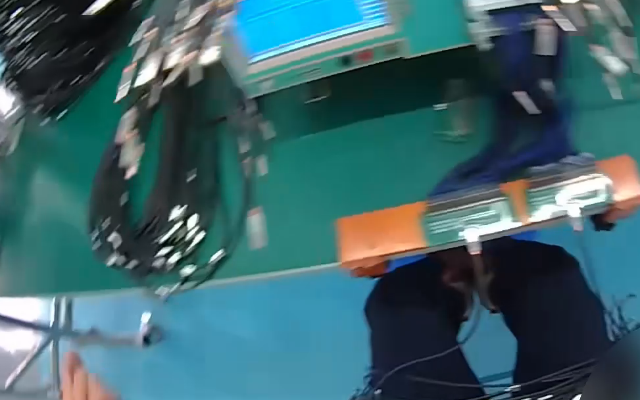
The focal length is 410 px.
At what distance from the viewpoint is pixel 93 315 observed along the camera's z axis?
1.210m

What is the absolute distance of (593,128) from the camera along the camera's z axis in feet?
1.189

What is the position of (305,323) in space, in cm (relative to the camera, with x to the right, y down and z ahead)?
(-7.6, 53.6, 171.8)

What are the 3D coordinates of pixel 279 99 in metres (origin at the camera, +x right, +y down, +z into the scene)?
(-0.057, -0.135, 0.541)

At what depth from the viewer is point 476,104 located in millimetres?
438

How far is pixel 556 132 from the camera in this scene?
0.377 meters

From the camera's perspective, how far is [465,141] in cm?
43.0

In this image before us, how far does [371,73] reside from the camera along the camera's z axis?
508 mm

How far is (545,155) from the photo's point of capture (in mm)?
378

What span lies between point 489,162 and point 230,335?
137.7cm

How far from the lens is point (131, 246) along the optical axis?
0.545 metres

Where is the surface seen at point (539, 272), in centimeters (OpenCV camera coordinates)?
(31.4, 11.2, 52.3)

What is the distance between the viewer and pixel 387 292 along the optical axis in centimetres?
56.2
